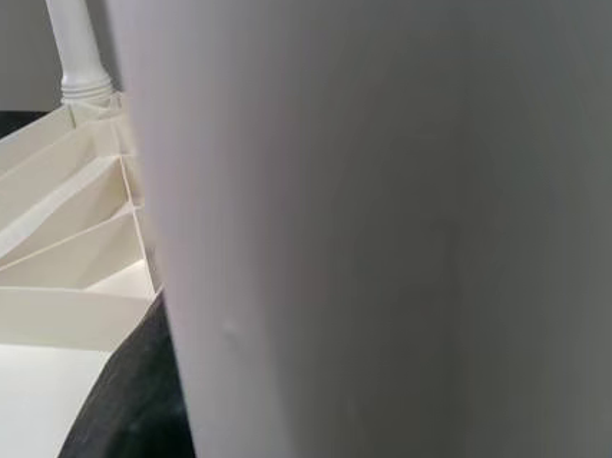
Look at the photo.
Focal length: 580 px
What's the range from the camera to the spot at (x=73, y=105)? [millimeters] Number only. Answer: 534
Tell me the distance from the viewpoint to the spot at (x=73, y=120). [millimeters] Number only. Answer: 532
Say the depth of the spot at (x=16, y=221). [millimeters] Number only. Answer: 399
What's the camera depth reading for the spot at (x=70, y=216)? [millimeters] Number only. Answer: 367
